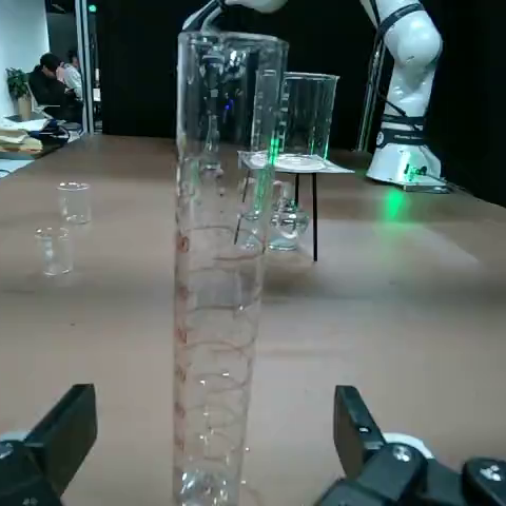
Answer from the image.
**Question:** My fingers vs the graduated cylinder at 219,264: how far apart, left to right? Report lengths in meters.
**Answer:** 0.002 m right

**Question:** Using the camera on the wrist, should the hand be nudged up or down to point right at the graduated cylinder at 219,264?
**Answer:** up

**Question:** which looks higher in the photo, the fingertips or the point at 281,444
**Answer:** the fingertips

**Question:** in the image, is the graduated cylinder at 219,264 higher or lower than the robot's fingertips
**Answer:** higher

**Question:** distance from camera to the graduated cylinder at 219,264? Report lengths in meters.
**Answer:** 0.140 m

